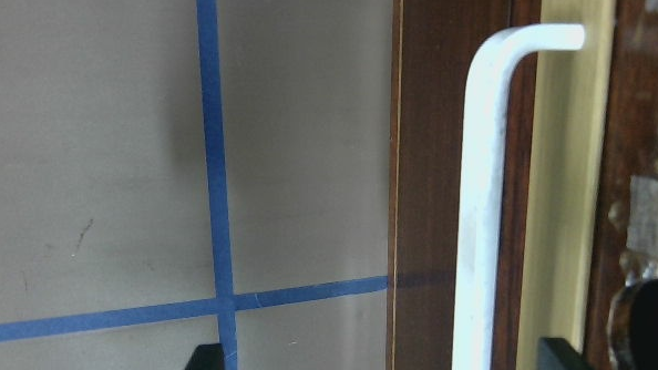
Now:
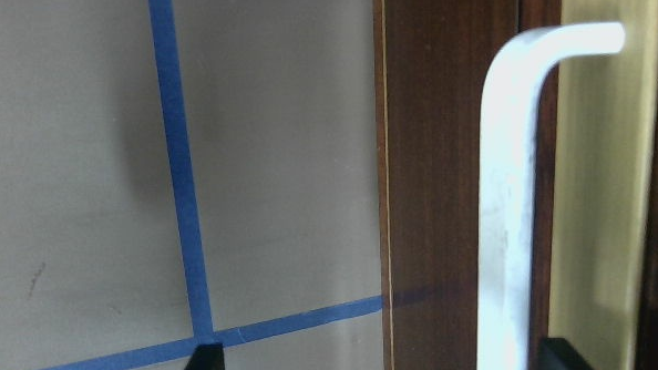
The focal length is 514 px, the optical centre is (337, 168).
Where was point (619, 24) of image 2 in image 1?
[581, 26]
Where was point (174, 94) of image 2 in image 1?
[213, 79]
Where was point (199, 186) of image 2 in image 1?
[229, 162]
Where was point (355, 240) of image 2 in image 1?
[365, 222]
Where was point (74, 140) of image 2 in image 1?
[125, 113]
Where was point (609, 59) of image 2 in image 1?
[573, 55]
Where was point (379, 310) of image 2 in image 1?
[384, 289]
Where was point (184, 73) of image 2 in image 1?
[222, 61]
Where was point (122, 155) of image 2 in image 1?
[165, 130]
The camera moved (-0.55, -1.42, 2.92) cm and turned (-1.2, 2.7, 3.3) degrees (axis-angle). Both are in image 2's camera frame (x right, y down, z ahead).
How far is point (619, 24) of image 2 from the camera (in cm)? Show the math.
Match in image 1: (581, 26)
Lens distortion: small
Without the rotation = (581, 26) rotated by (1.2, -2.7, -3.3) degrees = (545, 4)
Shift in x = 545 - 619 = -74 px
Pixels from centre = 545 - 337 = 208 px
Depth = (focal length * move right - pixels from centre * move ahead) / shift = (514 * (-0.55) - 208 * 2.92) / (-74) = (-282.7 - 607.36) / (-74) = -890.06 / (-74) = 12.0 cm
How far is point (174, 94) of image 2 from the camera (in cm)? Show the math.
Match in image 1: (213, 79)
Lens distortion: small
Without the rotation = (213, 79) rotated by (1.2, -2.7, -3.3) degrees = (181, 75)
Shift in y = 75 - 94 = -19 px
Pixels from centre = 75 - 168 = -93 px
Depth = (focal length * move down - pixels from centre * move ahead) / shift = (514 * (-1.42) - (-93) * 2.92) / (-19) = (-729.88 - (-271.56)) / (-19) = -458.32 / (-19) = 24.1 cm
